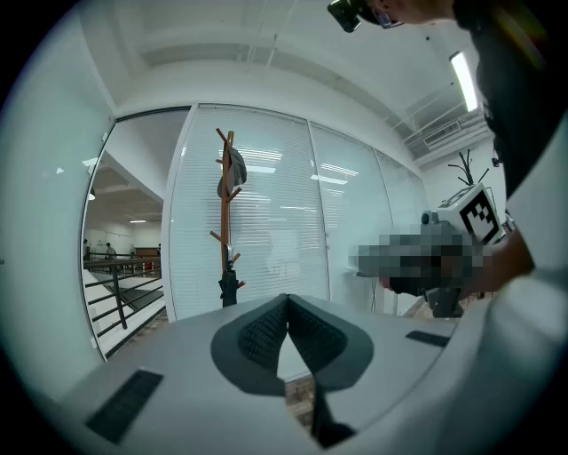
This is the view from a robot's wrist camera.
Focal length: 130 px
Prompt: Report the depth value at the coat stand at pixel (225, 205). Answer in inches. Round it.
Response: 21

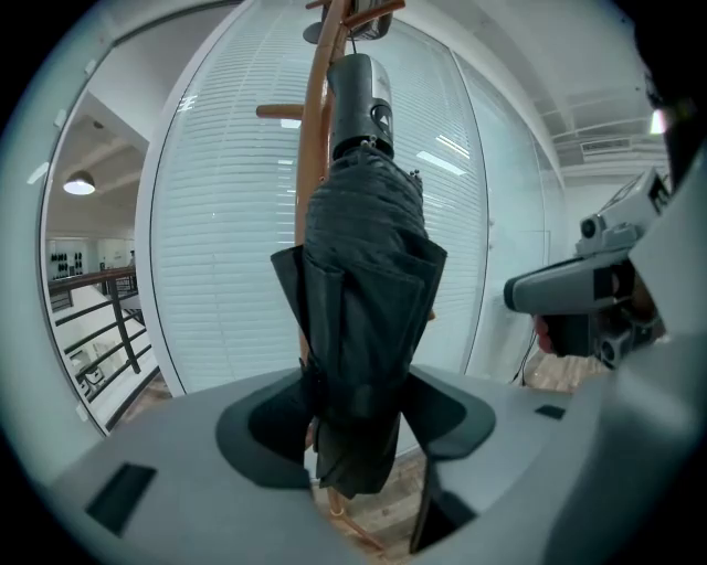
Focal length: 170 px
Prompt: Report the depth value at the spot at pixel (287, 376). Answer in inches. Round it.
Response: 3

